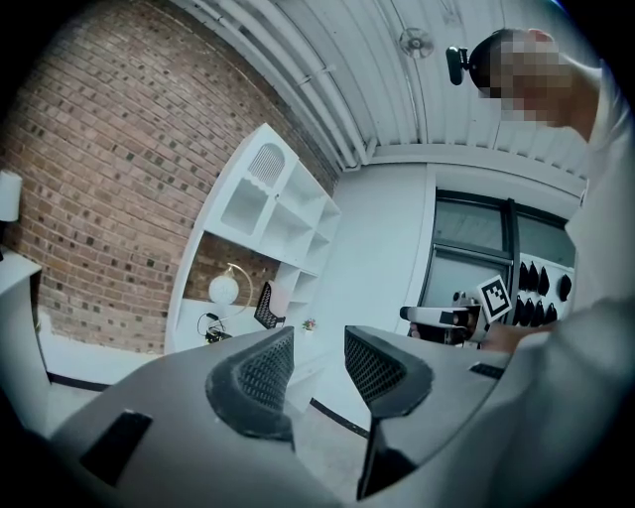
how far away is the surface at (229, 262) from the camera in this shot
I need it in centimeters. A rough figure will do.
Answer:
about 98 centimeters
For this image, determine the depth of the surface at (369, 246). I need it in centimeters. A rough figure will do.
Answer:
about 134 centimeters
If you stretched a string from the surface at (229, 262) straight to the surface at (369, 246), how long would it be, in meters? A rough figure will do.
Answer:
about 1.17 meters
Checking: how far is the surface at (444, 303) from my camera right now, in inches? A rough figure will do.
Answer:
about 44 inches
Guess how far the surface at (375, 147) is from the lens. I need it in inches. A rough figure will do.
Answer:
about 63 inches
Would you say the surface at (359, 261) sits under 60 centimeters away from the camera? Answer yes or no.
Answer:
no
